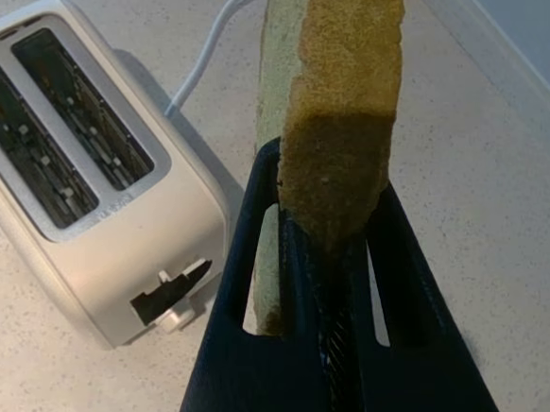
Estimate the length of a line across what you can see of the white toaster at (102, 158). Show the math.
Physical size ≈ 12.1 cm
Edges: (2, 227), (162, 117)
Apparent size = √((162 − 2)² + (227 − 117)²) = 194 px
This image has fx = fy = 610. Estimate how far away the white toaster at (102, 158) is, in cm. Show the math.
Distance from the camera = focal length × physical size ÷ apparent size = 610 × 12.1 ÷ 194 = 38.0 cm
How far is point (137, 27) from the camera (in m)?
0.62
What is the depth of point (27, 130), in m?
0.39
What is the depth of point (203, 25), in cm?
63.0
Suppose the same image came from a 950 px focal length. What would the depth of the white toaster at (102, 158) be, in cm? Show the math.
Distance from the camera = focal length × physical size ÷ apparent size = 950 × 12.1 ÷ 194 = 59.3 cm
